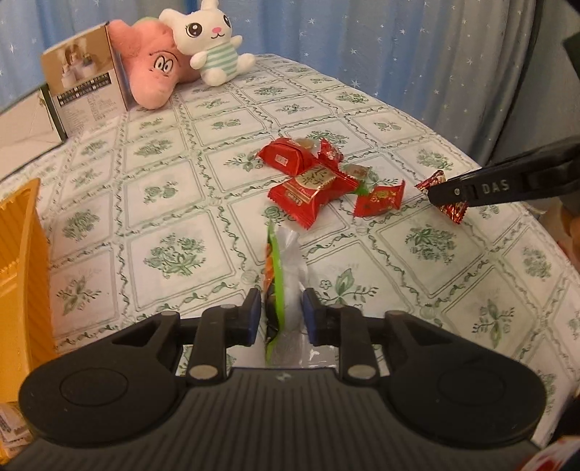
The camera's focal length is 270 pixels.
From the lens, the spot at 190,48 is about 15 inches away.
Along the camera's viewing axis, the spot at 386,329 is 4 inches out.
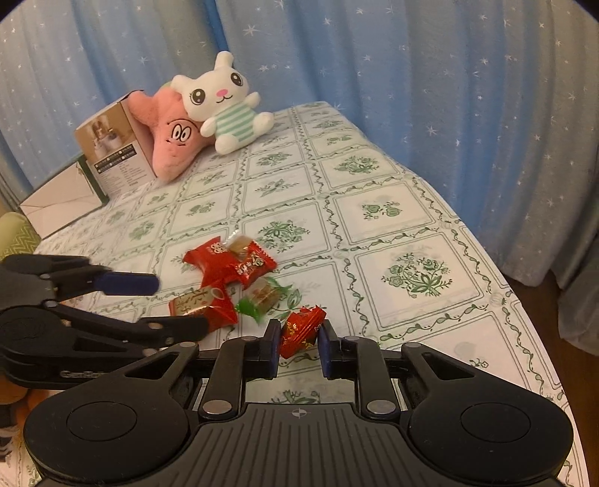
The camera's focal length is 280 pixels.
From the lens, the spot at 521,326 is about 6 inches away.
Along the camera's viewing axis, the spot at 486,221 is 34 inches out.
